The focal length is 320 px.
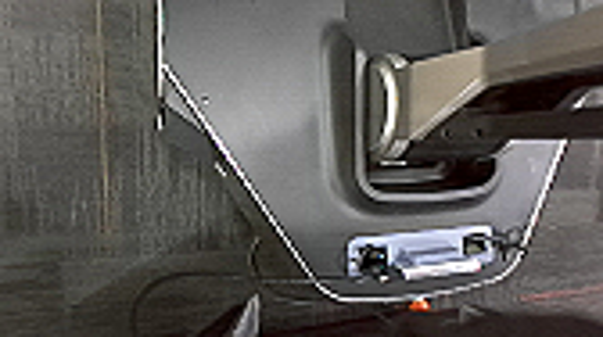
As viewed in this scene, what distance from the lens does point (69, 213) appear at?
63.4 centimetres

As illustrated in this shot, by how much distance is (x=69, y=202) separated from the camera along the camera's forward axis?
0.633 meters

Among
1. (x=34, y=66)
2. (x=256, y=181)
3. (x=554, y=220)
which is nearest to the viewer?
(x=256, y=181)

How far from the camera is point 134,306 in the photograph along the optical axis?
68.8cm

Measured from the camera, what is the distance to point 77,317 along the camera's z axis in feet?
2.166

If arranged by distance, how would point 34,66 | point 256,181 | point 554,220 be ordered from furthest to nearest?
point 554,220
point 34,66
point 256,181

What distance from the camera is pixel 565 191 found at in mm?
952

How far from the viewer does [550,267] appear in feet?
3.169

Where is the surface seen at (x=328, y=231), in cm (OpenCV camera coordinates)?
(3.9, 6.8, 40.6)

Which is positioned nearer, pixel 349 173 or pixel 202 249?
pixel 349 173

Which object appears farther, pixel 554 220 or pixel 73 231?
pixel 554 220

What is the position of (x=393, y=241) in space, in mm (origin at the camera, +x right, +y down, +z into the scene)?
(126, 85, 425)

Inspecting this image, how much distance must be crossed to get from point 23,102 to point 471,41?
78.4 cm

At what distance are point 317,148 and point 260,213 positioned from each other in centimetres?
10.7

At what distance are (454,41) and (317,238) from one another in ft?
1.170

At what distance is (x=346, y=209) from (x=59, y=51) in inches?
24.29

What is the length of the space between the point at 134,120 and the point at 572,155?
1.173 meters

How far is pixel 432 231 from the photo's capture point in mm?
438

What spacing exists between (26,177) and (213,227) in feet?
1.194

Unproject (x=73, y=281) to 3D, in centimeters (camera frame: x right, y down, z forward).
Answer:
(-45.2, 21.0, 64.7)

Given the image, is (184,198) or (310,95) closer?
(310,95)

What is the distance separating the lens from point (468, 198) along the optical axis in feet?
1.481

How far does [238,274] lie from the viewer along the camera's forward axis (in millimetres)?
734
